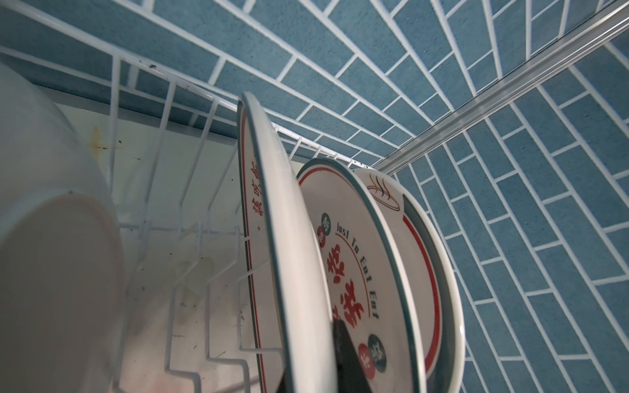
Check which of pixel (504, 380) and pixel (218, 331) is farther from the camera.
Answer:
pixel (504, 380)
Okay, pixel (571, 37) versus pixel (269, 43): which one's closer to the camera?
Answer:
pixel (269, 43)
How far is pixel (314, 13) from me, looking through this camera? Give it in centimeters.
Answer:
approximately 21.5 centimeters
Find the distance between pixel (484, 239) and pixel (504, 380). Give it in centimeters.
Answer:
approximately 23.9 centimeters
Tell me the distance from the viewpoint to pixel (484, 239). Give it in centimeters.
Answer:
approximately 43.1 centimeters
